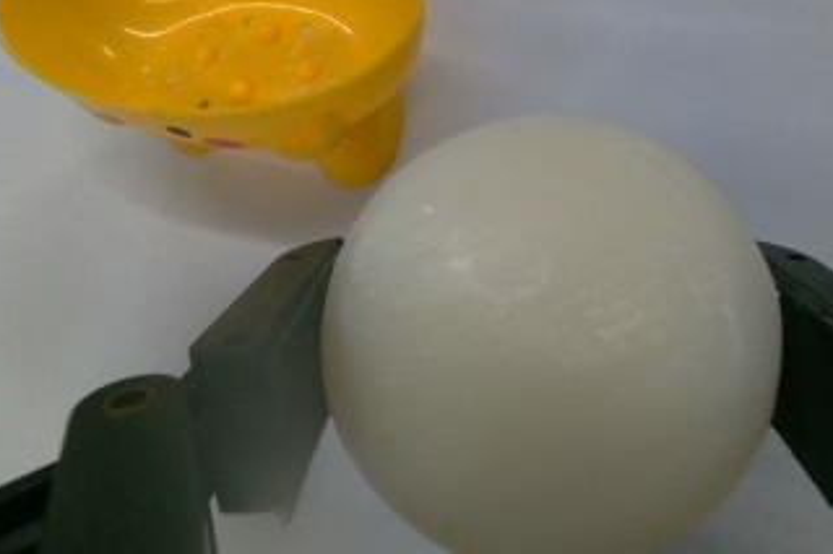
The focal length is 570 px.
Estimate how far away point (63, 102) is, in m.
0.214
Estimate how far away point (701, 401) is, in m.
0.065
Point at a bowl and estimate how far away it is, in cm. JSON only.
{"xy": [227, 40], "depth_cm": 17.6}
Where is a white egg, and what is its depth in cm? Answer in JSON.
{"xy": [553, 313], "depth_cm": 6.6}
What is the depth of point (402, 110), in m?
0.187
